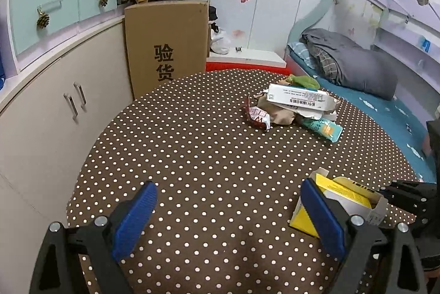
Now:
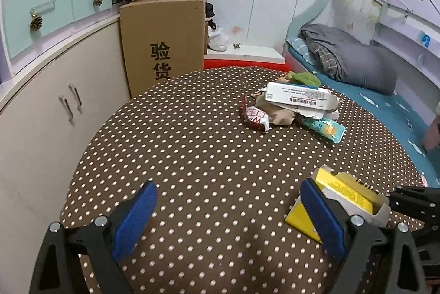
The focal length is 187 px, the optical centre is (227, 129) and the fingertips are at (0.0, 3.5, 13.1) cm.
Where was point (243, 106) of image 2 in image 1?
[246, 106]
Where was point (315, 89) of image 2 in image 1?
[314, 91]
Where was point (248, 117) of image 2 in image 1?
[250, 116]
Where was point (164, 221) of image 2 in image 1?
[162, 218]
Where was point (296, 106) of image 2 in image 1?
[296, 106]
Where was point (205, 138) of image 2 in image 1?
[207, 137]
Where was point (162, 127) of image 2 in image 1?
[162, 127]
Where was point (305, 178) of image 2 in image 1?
[304, 174]
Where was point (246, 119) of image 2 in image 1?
[248, 118]
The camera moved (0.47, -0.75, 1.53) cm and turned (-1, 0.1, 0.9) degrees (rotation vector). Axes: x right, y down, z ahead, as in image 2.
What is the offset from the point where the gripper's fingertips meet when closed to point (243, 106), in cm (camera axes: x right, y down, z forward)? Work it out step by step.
In image 1: (246, 106)
Lens distortion: small
With the camera's turn undone = (246, 106) rotated by (1, -0.1, -0.9) degrees = (245, 102)
Disparity in y = 102 - 106 = -4 px, too small to triangulate
Depth by eye ≈ 28.6 cm
Right of the camera = (x - centre x) · depth / focal length = (243 - 227) · 28.6 / 187 = 2.4 cm
Down from the camera = (y - centre y) · depth / focal length = (106 - 129) · 28.6 / 187 = -3.5 cm
From the fingertips = (right, down, depth) - fingertips = (2.4, -3.5, 28.6) - (0.0, 3.5, 13.1) = (2.4, -7.0, 15.5) cm
Would the fingertips close on that exact spot? no
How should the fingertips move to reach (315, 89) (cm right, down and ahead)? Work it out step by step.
In image 1: (314, 91)
Lens distortion: too large to triangulate
Depth by eye ≈ 24.5 cm
Right of the camera ≈ 12.8 cm
Down from the camera ≈ -5.8 cm
From the fingertips = (right, down, depth) - fingertips = (12.8, -5.8, 24.5) - (0.0, 3.5, 13.1) = (12.8, -9.3, 11.4) cm
Would the fingertips close on that exact spot? no
